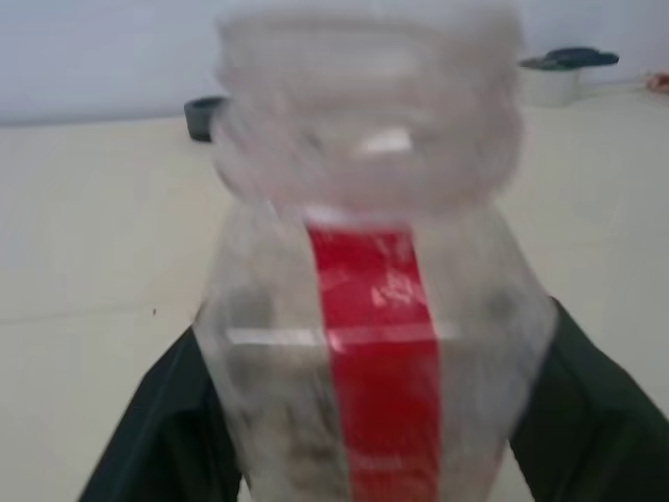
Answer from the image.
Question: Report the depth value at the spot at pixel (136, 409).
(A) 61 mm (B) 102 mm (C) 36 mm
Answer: A

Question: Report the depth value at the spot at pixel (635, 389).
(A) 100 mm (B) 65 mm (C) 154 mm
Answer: B

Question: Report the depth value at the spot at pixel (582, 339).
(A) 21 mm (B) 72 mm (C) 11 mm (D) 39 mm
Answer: B

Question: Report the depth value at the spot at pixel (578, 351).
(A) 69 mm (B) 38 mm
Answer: A

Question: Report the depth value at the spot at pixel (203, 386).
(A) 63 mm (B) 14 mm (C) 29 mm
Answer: A

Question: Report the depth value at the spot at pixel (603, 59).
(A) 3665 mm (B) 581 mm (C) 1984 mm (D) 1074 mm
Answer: B

